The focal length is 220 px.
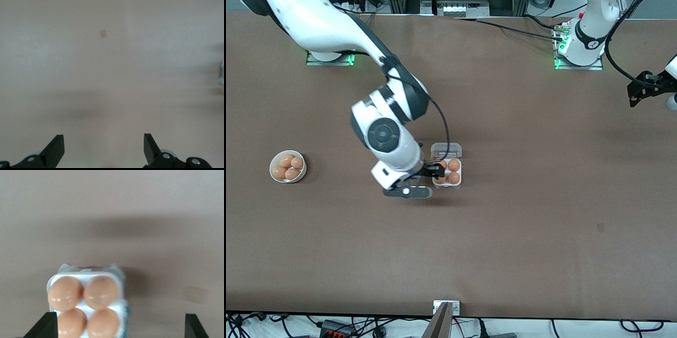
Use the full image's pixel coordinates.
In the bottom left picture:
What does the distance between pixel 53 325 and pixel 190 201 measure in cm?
21.6

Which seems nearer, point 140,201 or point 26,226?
point 140,201

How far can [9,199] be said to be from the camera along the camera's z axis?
0.324m

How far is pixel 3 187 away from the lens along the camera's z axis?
0.321m

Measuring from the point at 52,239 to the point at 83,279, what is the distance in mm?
78

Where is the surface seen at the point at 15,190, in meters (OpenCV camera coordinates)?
(-0.136, -0.091, 0.318)

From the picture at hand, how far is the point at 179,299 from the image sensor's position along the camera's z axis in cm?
30.5

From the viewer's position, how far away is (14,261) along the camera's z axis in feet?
1.139

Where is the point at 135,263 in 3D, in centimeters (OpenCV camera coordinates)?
(3.3, 1.3, 30.6)

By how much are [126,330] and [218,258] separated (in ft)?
0.550

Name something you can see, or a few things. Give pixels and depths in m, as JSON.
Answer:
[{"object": "box", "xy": [119, 312], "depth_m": 0.289}]

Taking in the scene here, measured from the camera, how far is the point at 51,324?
0.485ft

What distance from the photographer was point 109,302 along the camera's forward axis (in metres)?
0.273

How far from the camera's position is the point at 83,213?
305 millimetres

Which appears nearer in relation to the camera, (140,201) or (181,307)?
(140,201)

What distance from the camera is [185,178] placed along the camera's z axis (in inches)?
10.34

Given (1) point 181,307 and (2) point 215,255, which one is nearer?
(2) point 215,255

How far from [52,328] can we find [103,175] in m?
0.206
